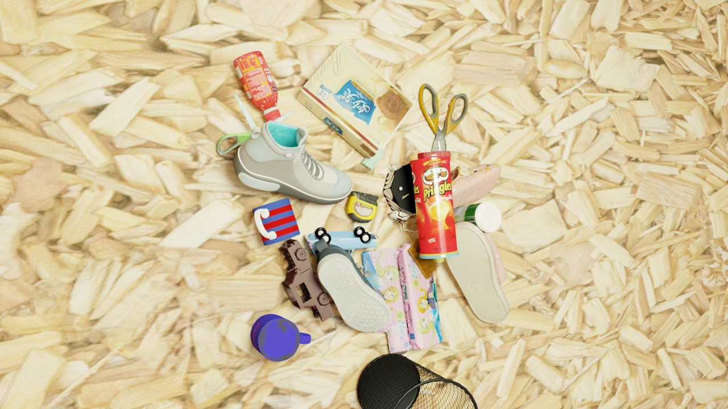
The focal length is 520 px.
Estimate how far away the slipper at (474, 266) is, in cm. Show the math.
Opposite edges: (455, 224), (506, 318)
Physical size across the view ≈ 23.8 cm
Size in the image = √((506 - 455)² + (318 - 224)²) = 107 px
Depth = focal length × physical size / size in the image = 520 × 23.8 / 107 = 115.7 cm
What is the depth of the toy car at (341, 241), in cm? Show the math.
Opposite edges: (306, 242), (375, 235)
Physical size across the view ≈ 14.2 cm
Size in the image = √((375 - 306)² + (242 - 235)²) = 69 px
Depth = focal length × physical size / size in the image = 520 × 14.2 / 69 = 107.0 cm
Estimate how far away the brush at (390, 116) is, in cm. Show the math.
Opposite edges: (398, 95), (360, 164)
Physical size across the view ≈ 17.7 cm
Size in the image = √((398 - 360)² + (164 - 95)²) = 79 px
Depth = focal length × physical size / size in the image = 520 × 17.7 / 79 = 116.5 cm
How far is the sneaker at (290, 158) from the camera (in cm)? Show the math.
Opposite edges: (233, 156), (351, 183)
Physical size across the view ≈ 23.1 cm
Size in the image = √((351 - 233)² + (183 - 156)²) = 121 px
Depth = focal length × physical size / size in the image = 520 × 23.1 / 121 = 99.3 cm
